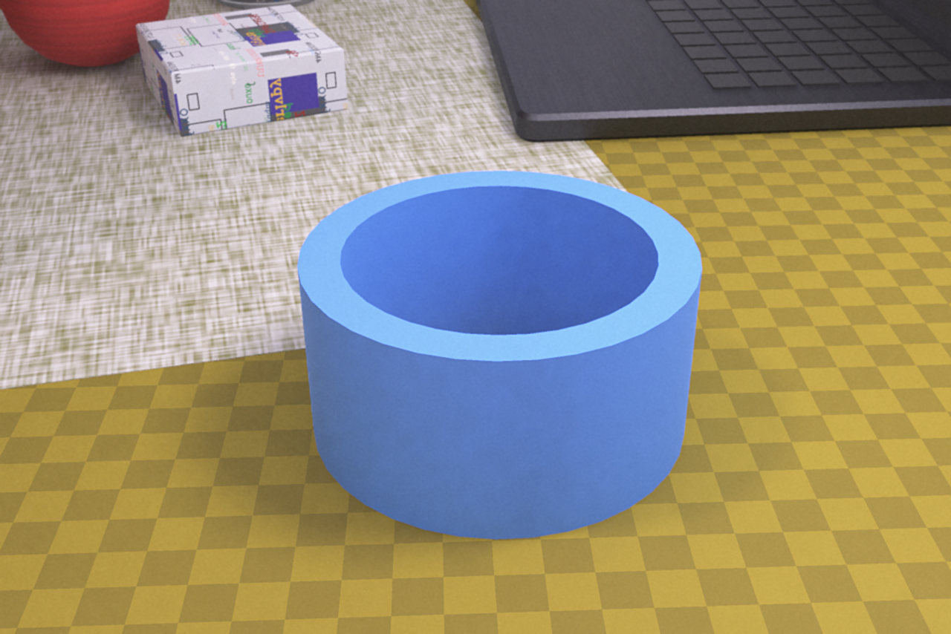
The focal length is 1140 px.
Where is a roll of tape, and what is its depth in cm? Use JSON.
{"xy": [502, 396], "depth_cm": 23.7}
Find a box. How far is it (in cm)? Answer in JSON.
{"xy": [241, 68], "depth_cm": 46.1}
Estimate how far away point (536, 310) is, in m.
0.324
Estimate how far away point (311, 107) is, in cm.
48.1
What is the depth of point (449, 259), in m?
0.315
